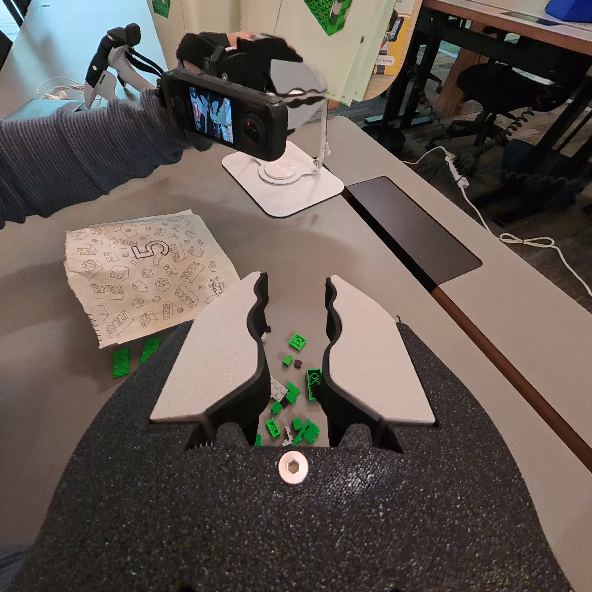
The surface at (143, 14) or the surface at (545, 400): which one is nearer the camera? Answer in JSON.
Answer: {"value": "surface at (545, 400)"}
The surface at (176, 54) or the surface at (417, 347): which one is nearer the camera? Answer in JSON.
Answer: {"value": "surface at (417, 347)"}
The surface at (250, 387) or the surface at (404, 77): which one is nearer the camera? Answer in JSON.
Answer: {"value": "surface at (250, 387)"}
Tell me how far into the scene the surface at (475, 44) sits, measured from the camera. Answer in cm. Answer in JSON.
Answer: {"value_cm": 125}
Measure the straight-line distance from the surface at (417, 347) to the surface at (404, 77). Answer in cm. Answer in JSON.
Answer: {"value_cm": 240}
